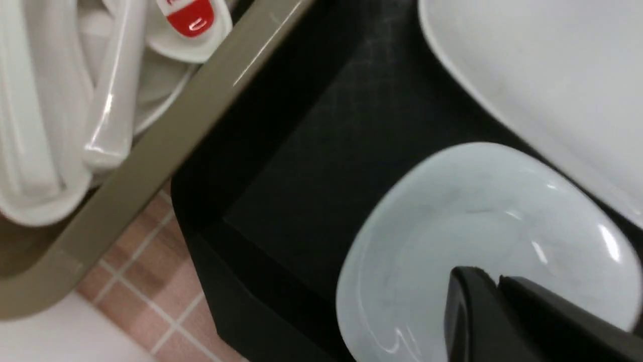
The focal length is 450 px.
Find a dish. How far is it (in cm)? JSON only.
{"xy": [477, 216], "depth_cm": 23.3}
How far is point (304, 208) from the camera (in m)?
0.235
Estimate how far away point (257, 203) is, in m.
0.235
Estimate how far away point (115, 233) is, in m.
0.146
